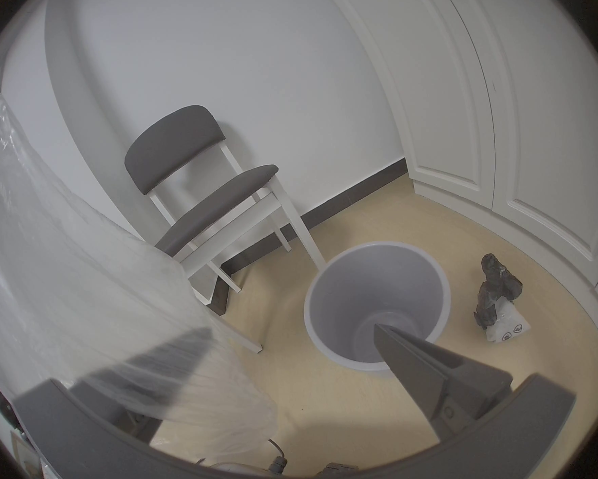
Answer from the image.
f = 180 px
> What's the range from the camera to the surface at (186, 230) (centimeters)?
30.6cm
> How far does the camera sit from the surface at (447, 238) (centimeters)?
49.2cm
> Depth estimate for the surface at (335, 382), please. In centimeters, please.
35.4cm
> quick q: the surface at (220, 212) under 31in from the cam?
yes
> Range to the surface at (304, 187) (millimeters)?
856mm
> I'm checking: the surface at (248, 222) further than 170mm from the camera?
yes
